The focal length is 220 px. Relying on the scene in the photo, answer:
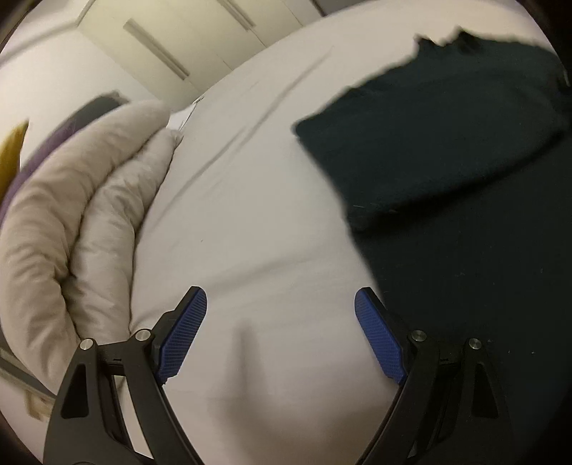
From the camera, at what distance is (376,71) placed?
0.765 ft

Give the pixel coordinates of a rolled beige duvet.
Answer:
(72, 222)

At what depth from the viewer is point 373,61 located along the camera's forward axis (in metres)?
0.245

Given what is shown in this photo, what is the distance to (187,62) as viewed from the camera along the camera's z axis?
1585mm

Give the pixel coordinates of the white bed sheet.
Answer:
(250,215)

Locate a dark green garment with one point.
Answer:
(447, 186)

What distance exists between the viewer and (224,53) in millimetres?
1570
